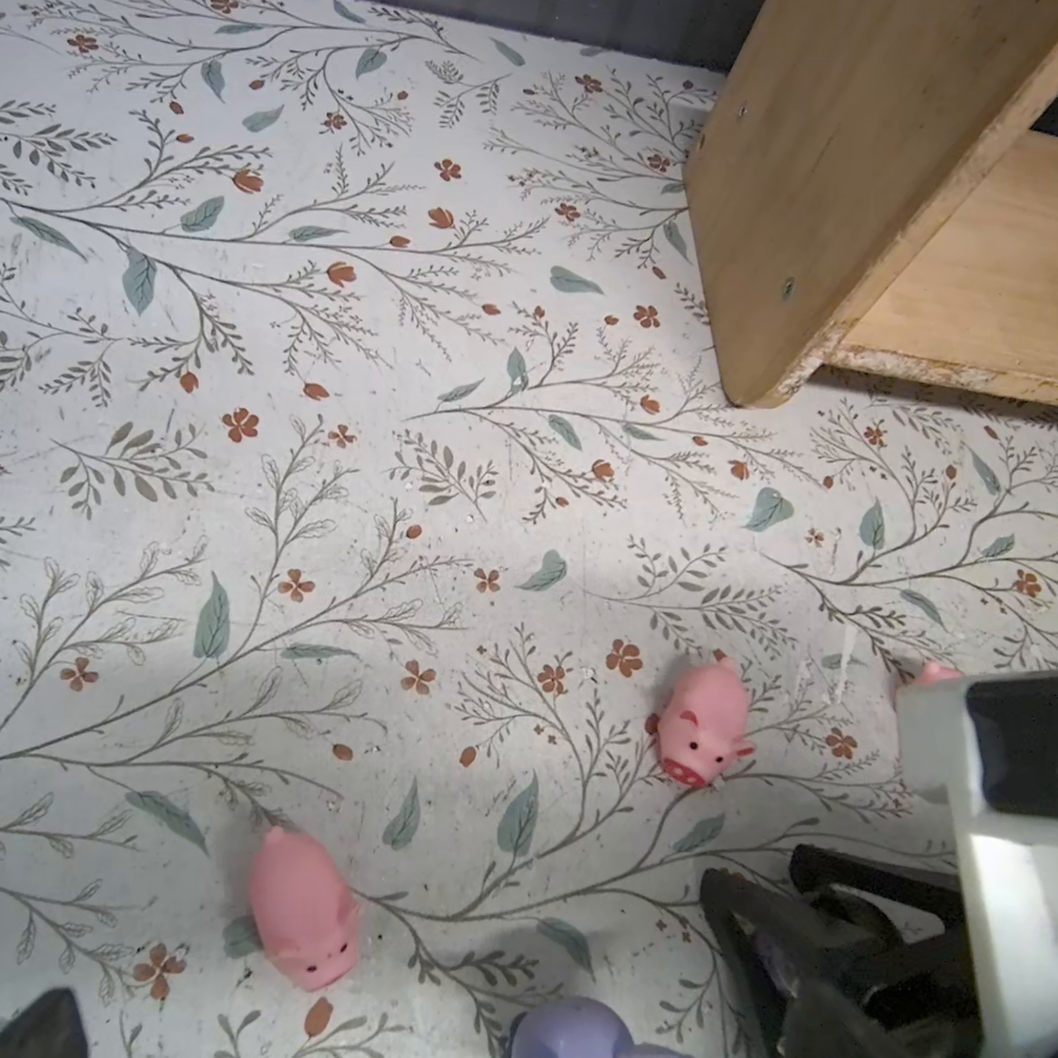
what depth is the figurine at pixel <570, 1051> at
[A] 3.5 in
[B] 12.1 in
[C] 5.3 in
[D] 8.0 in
[D] 8.0 in
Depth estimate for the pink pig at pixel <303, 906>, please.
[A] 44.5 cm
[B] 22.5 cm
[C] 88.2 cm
[B] 22.5 cm
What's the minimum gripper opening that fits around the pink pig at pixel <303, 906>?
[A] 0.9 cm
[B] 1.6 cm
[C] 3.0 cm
[C] 3.0 cm
